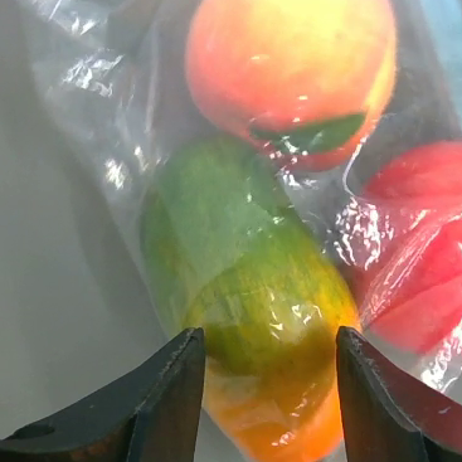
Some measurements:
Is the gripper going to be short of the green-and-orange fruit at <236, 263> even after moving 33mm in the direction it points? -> No
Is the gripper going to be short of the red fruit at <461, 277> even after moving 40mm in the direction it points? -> No
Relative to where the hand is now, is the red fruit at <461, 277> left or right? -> right
